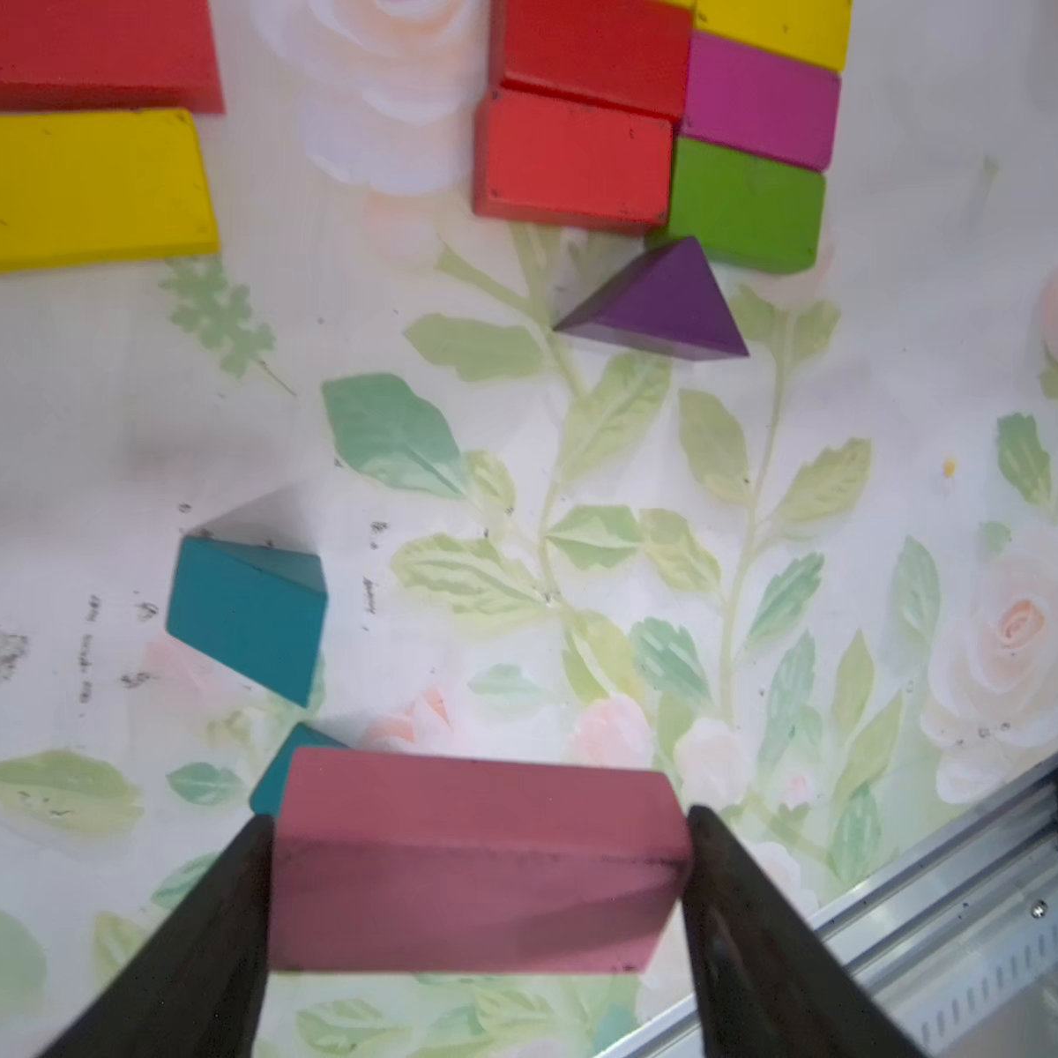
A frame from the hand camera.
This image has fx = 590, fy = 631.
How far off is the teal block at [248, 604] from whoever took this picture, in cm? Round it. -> 16 cm
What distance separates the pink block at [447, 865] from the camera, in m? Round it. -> 0.08 m
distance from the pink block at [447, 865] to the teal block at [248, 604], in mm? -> 103 mm
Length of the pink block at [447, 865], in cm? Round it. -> 6 cm
